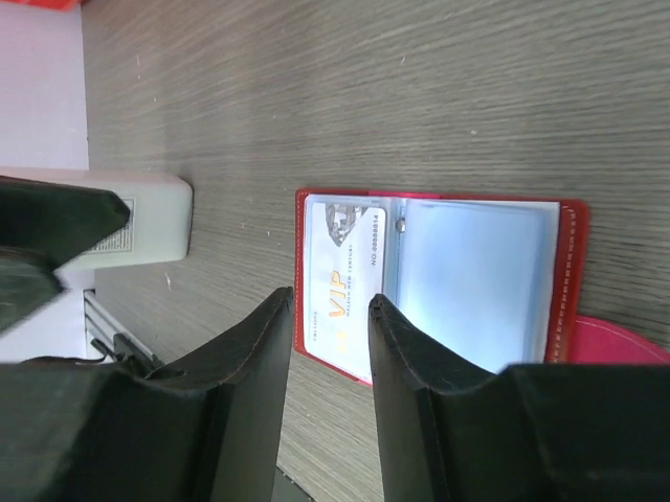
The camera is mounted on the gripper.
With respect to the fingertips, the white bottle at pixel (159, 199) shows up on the left side of the frame.
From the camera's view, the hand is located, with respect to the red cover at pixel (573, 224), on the left.
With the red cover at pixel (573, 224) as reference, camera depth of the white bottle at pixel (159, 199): farther.
